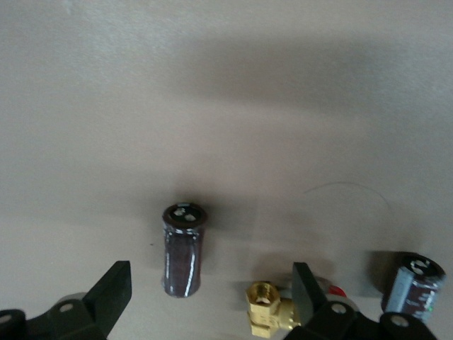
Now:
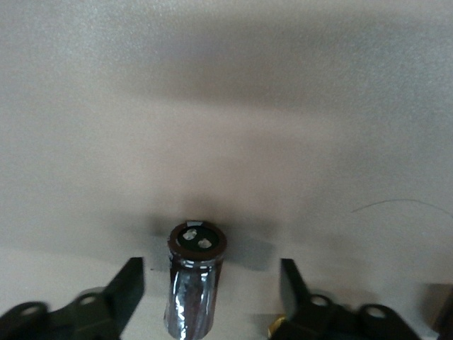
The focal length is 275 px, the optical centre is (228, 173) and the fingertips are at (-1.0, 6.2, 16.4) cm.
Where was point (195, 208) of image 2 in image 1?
[184, 192]
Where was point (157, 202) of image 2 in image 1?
[153, 187]
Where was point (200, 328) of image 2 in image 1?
[190, 287]
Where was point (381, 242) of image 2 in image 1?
[329, 217]
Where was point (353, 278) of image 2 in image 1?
[310, 248]
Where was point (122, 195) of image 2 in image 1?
[122, 180]
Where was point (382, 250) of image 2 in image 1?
[331, 224]
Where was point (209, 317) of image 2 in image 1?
[197, 279]
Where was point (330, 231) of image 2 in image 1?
[288, 208]
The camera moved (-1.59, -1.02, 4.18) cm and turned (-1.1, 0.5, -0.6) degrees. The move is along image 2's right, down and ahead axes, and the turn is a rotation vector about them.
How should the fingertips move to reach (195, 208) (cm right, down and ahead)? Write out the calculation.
Same point in image 1: (184, 192)
Lens distortion: small
With the camera's turn undone = (184, 192) rotated by (1.1, -0.5, 0.6) degrees = (181, 186)
Disparity in y = 186 - 208 = -22 px
Pixels from centre = 186 - 173 = 13 px
Depth = (focal length * move down - pixels from centre * move ahead) / disparity = (275 * (-1.02) - 13 * 4.18) / (-22) = (-280.5 - 54.34) / (-22) = -334.84 / (-22) = 15.2 cm
Right of the camera = (x - centre x) * depth / focal length = (195 - 228) * 15.2 / 275 = -1.8 cm
Down from the camera = (y - centre y) * depth / focal length = (208 - 173) * 15.2 / 275 = 1.9 cm
From the fingertips = (right, down, depth) - fingertips = (-1.8, 1.9, 15.2) - (-1.0, 6.2, 16.4) = (-0.8, -4.3, -1.2) cm
Is that point where the fingertips would close? no
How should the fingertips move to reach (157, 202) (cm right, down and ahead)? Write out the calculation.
Same point in image 1: (153, 187)
Lens distortion: small
With the camera's turn undone = (153, 187) rotated by (1.1, -0.5, 0.6) degrees = (150, 181)
Disparity in y = 181 - 202 = -21 px
Pixels from centre = 181 - 173 = 8 px
Depth = (focal length * move down - pixels from centre * move ahead) / disparity = (275 * (-1.02) - 8 * 4.18) / (-21) = (-280.5 - 33.44) / (-21) = -313.94 / (-21) = 14.9 cm
Right of the camera = (x - centre x) * depth / focal length = (157 - 228) * 14.9 / 275 = -3.8 cm
Down from the camera = (y - centre y) * depth / focal length = (202 - 173) * 14.9 / 275 = 1.6 cm
From the fingertips = (right, down, depth) - fingertips = (-3.8, 1.6, 14.9) - (-1.0, 6.2, 16.4) = (-2.8, -4.6, -1.5) cm
Is that point where the fingertips would close? no
